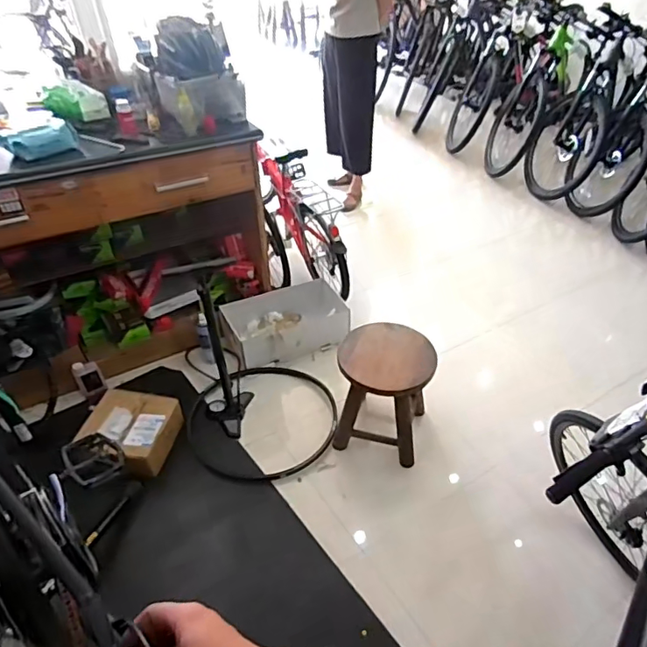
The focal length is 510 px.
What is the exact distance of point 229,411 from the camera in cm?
210.7

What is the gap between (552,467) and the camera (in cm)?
177.6

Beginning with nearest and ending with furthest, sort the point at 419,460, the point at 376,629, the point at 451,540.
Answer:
the point at 376,629 → the point at 451,540 → the point at 419,460

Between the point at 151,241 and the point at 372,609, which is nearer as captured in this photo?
the point at 372,609

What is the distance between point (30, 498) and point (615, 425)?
106.4 centimetres

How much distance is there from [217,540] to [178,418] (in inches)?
21.81

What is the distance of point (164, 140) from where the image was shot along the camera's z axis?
2.029 meters

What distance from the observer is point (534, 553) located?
1636mm

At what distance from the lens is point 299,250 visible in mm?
2770

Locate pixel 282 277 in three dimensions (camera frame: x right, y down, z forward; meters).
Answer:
(-0.189, -0.205, 2.590)

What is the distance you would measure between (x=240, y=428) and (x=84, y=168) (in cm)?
105.0

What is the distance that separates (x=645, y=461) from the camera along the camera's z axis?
105.3cm

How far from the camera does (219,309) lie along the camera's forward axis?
7.968ft

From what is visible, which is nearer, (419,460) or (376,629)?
(376,629)

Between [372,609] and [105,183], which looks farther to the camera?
[105,183]

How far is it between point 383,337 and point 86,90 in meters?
1.324

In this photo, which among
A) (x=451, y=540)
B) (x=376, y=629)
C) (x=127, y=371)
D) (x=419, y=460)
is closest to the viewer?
(x=376, y=629)

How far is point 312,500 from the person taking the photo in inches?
69.44

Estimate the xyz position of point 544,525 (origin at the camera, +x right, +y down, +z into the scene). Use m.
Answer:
(0.801, 0.734, 1.685)

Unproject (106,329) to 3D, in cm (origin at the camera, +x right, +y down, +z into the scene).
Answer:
(-90.3, 4.6, 229.2)

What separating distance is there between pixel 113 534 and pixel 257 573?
0.469m

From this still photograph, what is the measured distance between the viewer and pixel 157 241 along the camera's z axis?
245.8 cm

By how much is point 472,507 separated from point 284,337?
106.9cm
